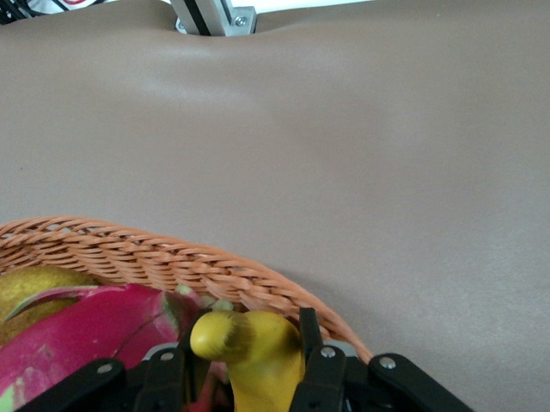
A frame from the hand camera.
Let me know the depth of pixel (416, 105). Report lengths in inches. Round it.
Roughly 10 inches.
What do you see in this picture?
A brown wicker basket holding a pink dragon fruit and yellowish items sits on a plain beige-grey surface, with my black gripper fingers over a yellow item at the bottom of the view.
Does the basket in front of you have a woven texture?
Yes, the basket is woven.
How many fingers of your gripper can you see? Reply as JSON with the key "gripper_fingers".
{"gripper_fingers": 2}
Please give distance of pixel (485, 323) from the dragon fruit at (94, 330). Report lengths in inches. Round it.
Looks like 9 inches.
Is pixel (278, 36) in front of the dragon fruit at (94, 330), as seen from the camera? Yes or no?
No
